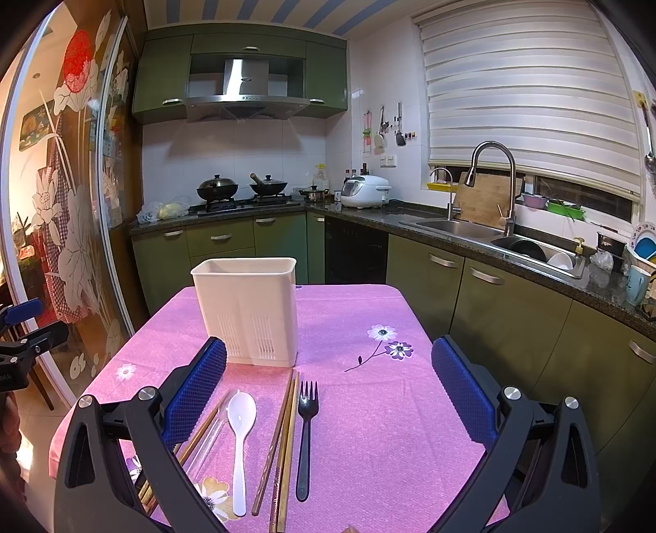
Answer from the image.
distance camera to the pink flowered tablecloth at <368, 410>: 11.3 in
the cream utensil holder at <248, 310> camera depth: 12.9 in
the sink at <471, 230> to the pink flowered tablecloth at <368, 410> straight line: 41.7 in
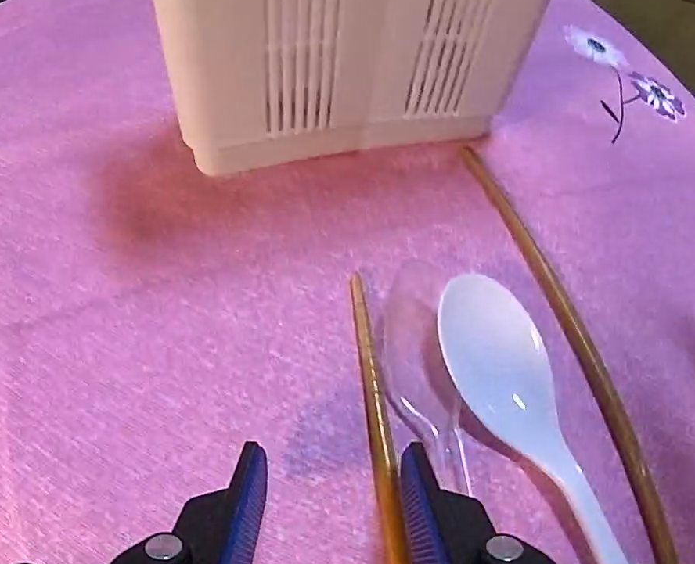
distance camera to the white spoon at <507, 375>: 5.7 in
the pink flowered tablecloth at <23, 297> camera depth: 5.9 in
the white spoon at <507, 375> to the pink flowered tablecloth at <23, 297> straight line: 6.8 in
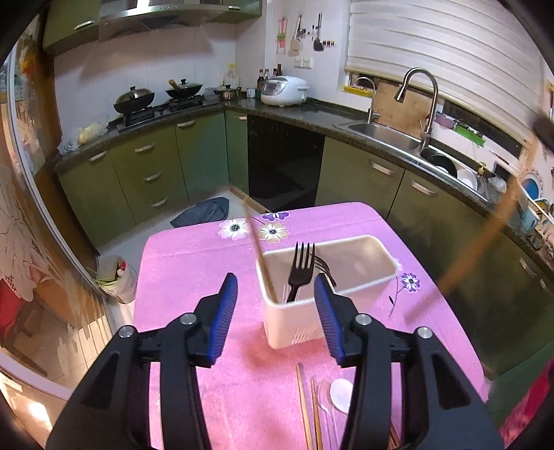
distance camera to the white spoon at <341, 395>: 8.4 in
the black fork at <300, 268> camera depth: 8.8 in
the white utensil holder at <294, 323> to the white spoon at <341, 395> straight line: 5.7 in
